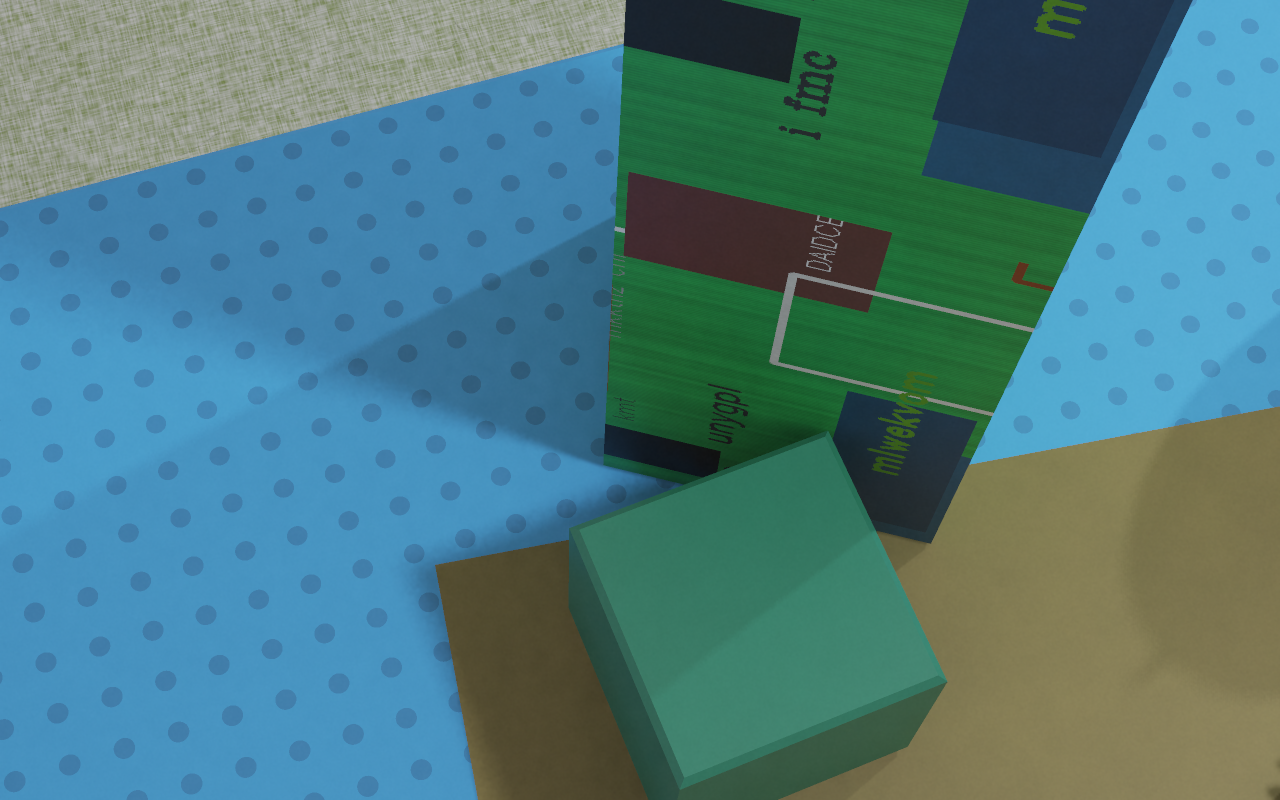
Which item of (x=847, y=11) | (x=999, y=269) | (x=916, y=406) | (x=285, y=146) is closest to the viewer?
(x=847, y=11)

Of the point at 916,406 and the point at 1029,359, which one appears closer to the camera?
the point at 916,406

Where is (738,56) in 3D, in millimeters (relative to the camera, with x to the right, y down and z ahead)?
(14, -47, 303)

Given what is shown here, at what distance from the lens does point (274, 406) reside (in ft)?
1.524

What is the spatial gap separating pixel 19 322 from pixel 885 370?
0.196 metres

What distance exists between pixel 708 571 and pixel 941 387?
54 millimetres

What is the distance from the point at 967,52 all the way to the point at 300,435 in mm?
215

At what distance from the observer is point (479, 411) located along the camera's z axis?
1.527 feet

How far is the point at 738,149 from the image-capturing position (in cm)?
32.6

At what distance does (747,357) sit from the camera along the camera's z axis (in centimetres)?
39.3

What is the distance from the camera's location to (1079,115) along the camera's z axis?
296mm

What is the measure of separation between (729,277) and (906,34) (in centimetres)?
8.5

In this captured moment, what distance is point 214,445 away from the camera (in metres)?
0.461

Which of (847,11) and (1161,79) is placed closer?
(847,11)

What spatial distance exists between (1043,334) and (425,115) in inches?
5.72

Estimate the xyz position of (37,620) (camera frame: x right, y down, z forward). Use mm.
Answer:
(-122, 45, 445)

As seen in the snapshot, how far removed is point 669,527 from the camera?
401 mm

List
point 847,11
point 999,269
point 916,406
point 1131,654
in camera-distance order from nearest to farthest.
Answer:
point 847,11
point 999,269
point 916,406
point 1131,654

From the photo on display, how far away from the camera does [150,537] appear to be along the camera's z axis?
452 millimetres

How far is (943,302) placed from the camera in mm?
355

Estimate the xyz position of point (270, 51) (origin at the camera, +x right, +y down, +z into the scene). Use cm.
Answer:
(-22.3, -21.0, 132.5)
